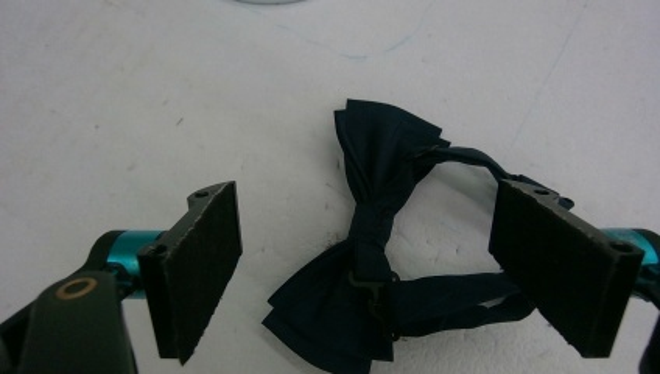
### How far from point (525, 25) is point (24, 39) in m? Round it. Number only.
0.28

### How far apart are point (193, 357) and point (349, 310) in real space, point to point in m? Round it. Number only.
0.07

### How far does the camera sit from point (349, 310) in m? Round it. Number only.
0.13

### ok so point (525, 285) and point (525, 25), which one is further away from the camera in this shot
point (525, 25)

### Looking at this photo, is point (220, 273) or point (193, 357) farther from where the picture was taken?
point (193, 357)

